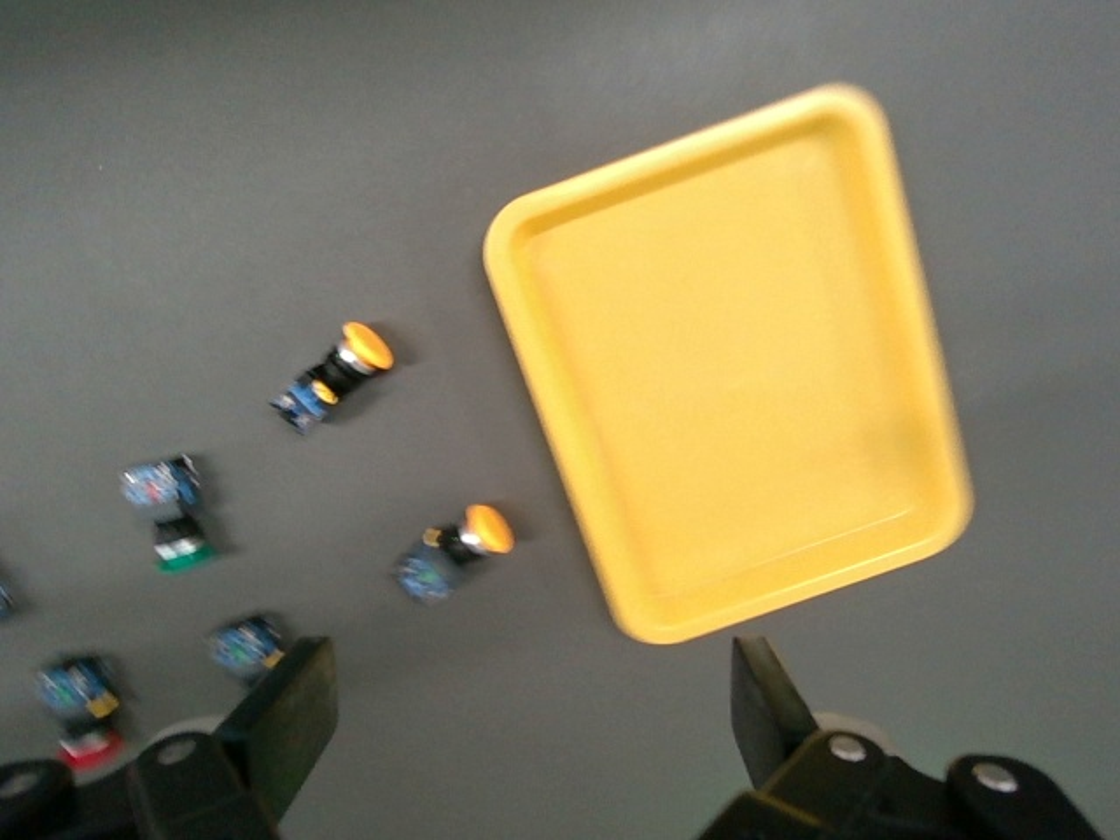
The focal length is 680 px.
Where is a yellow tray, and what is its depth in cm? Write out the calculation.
Location: (735, 350)
Edge pixels: (666, 144), (829, 590)
Apparent size = √((829 - 666)² + (590 - 144)²) = 475 px
Physical size ≈ 33.1 cm
Depth = focal length × physical size / apparent size = 680 × 33.1 / 475 = 47.4 cm
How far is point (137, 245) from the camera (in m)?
0.452
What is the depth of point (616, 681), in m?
0.541
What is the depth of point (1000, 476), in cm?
51.0
